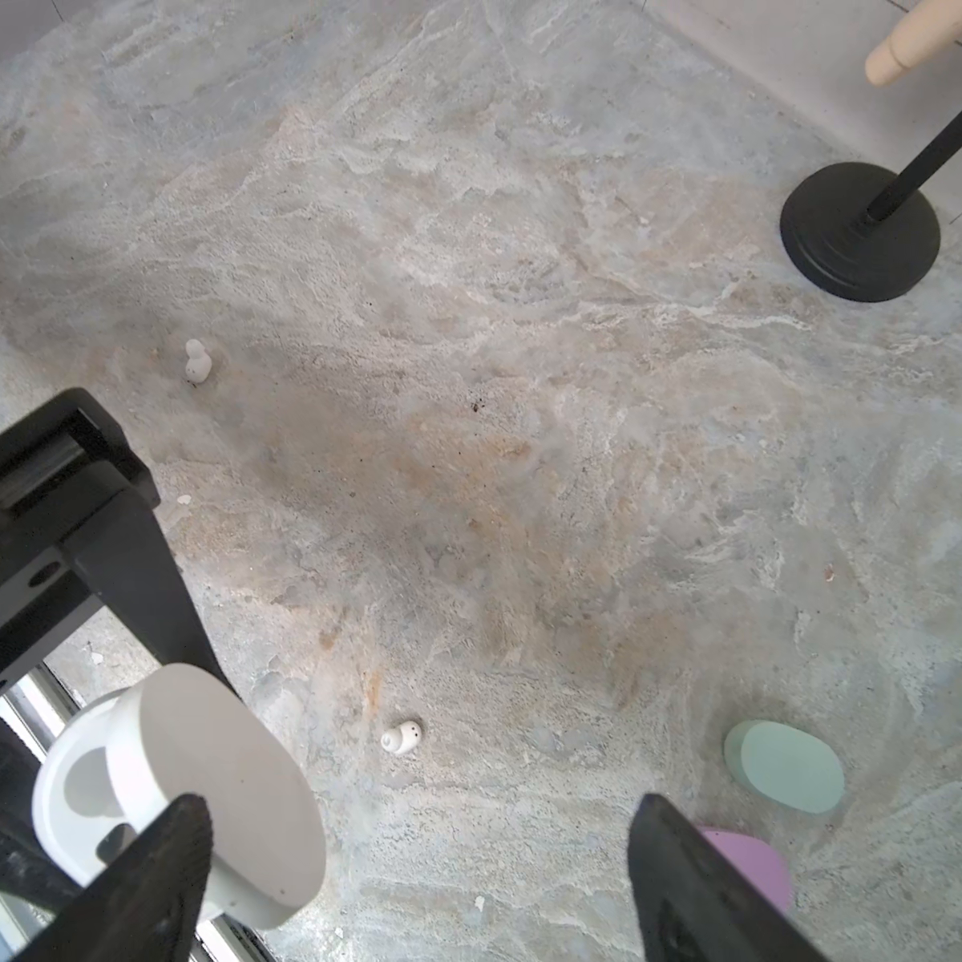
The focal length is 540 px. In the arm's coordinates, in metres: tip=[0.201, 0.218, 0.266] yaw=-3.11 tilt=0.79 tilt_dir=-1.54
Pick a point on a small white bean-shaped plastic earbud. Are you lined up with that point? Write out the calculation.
Small white bean-shaped plastic earbud: at (401, 736)
Where the gripper would land if lowered straight down: (403, 748)
Gap right in the image ≈ -0.001 m
Gap up in the image ≈ 0.007 m
Image right, in the arm's axes = (cos(yaw), sin(yaw)) = (cos(-3.11), sin(-3.11)) = (-1.000, -0.032)
Image up, in the arm's axes = (-sin(yaw), cos(yaw)) = (0.032, -1.000)
Move = gap right × image right + gap up × image up = -0.001 × (-1.000, -0.032) + 0.007 × (0.032, -1.000) = (0.001, -0.007) m
New position = tip + move = (0.201, 0.218) + (0.001, -0.007) = (0.202, 0.211) m
Distance to move = √(0.001² + (-0.007)²) = 0.007 m
Lined up (within 0.02 m)? 0.007 < 0.02, so yes
